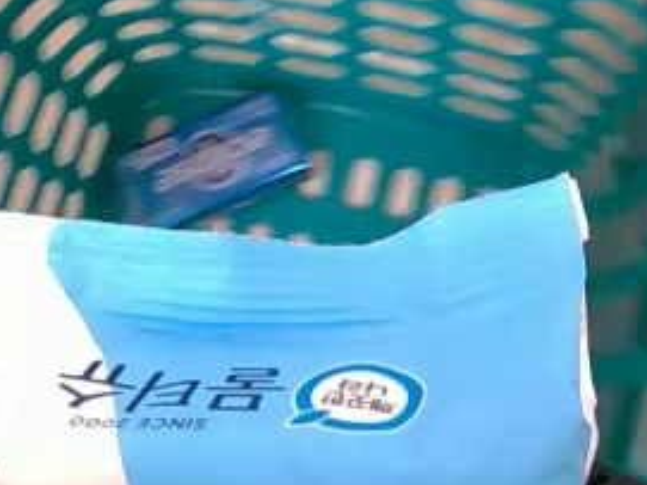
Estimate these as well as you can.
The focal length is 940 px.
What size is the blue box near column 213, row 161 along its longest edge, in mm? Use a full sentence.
A ruler laid along the blue box near column 213, row 161 would read about 78 millimetres.
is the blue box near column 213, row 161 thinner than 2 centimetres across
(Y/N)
N
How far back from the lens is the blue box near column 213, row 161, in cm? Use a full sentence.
The distance between the lens and the blue box near column 213, row 161 is 38.1 centimetres.
